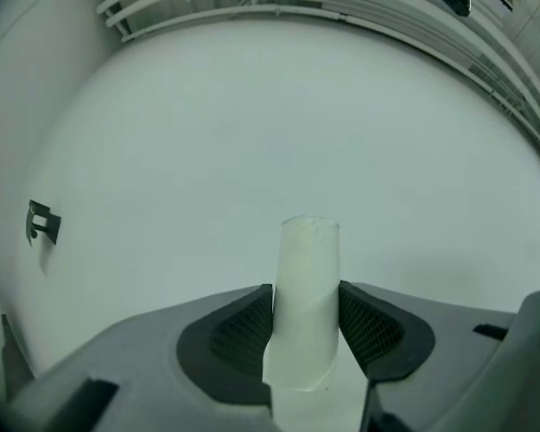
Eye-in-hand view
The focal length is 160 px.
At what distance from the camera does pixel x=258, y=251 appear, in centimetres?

Approx. 29.3 cm

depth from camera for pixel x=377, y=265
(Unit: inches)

Approx. 10.3 in

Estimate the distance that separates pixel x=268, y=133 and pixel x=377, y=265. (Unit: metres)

Approx. 0.369 m

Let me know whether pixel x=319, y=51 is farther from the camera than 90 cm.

No

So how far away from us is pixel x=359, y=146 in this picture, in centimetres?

Approx. 32.7 cm

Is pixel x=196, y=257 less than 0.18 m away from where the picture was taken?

No

